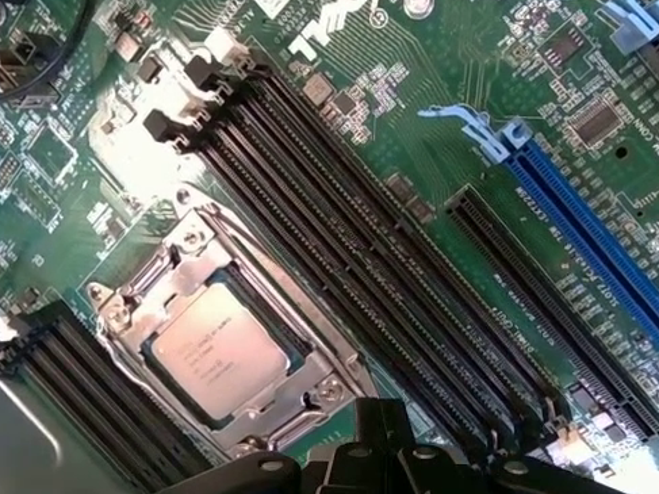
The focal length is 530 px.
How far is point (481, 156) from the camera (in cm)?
15.0
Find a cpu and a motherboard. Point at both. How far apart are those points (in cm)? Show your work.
Cpu: pixel (215, 351), depth ≈ 18.4 cm
Motherboard: pixel (443, 125), depth ≈ 15.0 cm
Difference in the image plane ≈ 9.9 cm
Depth difference = 18.4 − 15.0 = 3.4 cm
Distance = √(difference in the image plane² + depth difference²) = √(9.9² + 3.4²) = 10.5 cm
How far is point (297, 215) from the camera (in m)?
0.163
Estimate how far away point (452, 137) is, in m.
0.150
